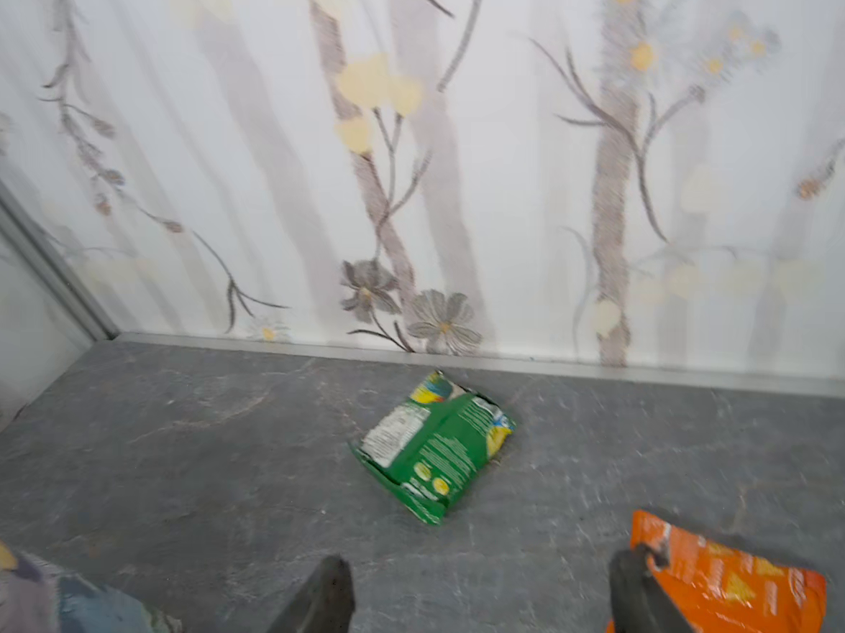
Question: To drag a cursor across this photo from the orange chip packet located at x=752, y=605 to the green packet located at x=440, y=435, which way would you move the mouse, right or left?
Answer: left

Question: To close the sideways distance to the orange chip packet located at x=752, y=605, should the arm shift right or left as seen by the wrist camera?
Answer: right

